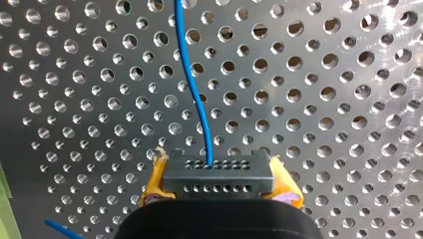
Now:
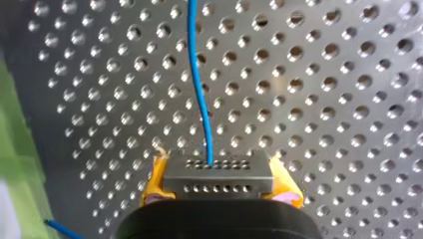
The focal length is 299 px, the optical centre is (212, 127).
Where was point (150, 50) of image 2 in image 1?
[145, 60]
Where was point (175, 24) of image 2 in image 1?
[171, 33]
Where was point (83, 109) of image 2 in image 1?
[74, 121]
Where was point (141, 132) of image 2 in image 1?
[135, 145]
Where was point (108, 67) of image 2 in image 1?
[101, 77]
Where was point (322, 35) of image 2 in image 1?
[321, 45]
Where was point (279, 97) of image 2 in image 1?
[277, 107]
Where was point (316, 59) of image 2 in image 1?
[315, 69]
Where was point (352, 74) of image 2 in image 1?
[350, 84]
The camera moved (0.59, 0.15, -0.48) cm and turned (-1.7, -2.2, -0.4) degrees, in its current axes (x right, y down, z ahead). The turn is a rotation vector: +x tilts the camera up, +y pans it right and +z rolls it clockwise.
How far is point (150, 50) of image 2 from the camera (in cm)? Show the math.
In image 1: (145, 60)
Lens distortion: small
Without the rotation = (145, 60) rotated by (1.7, 2.2, 0.4) degrees = (157, 51)
Shift in x = 157 - 150 = 7 px, too small to triangulate
Estimated depth ≈ 19.7 cm
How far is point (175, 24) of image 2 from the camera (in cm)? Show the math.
In image 1: (171, 33)
Lens distortion: small
Without the rotation = (171, 33) rotated by (1.7, 2.2, 0.4) degrees = (183, 23)
Shift in x = 183 - 175 = 8 px, too small to triangulate
Estimated depth ≈ 18.6 cm
